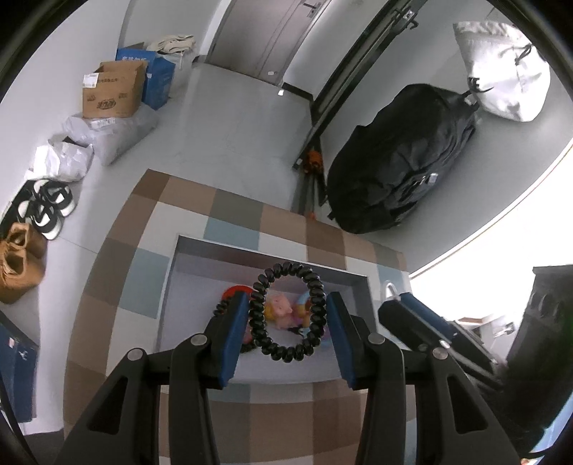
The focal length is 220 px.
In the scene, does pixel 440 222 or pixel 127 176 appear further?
pixel 127 176

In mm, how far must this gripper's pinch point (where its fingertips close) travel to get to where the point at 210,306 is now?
92

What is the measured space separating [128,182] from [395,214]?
0.884m

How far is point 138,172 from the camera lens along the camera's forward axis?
69.4 cm

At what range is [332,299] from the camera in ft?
0.351

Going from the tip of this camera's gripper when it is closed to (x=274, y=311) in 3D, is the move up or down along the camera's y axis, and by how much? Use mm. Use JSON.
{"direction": "down", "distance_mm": 27}

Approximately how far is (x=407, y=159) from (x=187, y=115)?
3.826 ft

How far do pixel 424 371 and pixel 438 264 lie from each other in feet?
1.525

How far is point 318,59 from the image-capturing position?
162.1cm

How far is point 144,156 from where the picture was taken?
0.745 meters

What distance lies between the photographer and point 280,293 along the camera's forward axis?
21.8 cm

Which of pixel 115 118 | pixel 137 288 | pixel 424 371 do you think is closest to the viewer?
pixel 424 371

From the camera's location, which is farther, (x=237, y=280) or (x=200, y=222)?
(x=200, y=222)

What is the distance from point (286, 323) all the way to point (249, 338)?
0.133ft

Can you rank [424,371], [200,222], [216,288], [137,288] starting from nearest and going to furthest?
[424,371] → [137,288] → [216,288] → [200,222]

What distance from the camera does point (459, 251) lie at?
14.73 inches

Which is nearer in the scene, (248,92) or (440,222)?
(440,222)

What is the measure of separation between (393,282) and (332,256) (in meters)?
0.124

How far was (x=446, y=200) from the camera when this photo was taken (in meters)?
0.397

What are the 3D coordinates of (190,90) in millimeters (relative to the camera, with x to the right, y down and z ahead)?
(-680, -1097, 1181)

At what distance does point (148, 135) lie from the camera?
80.7 centimetres

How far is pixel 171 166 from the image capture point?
78.4 centimetres

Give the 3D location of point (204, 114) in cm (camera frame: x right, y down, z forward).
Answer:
(-47.9, -76.6, 107.8)

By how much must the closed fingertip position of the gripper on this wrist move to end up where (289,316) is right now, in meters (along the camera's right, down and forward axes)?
(0.004, 0.033, 0.072)

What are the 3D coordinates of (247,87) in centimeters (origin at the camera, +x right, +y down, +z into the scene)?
(-34.2, -139.4, 158.0)

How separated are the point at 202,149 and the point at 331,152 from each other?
65.7 cm

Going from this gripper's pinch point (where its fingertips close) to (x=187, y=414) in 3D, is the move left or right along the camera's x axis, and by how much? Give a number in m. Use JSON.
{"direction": "left", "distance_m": 0.027}
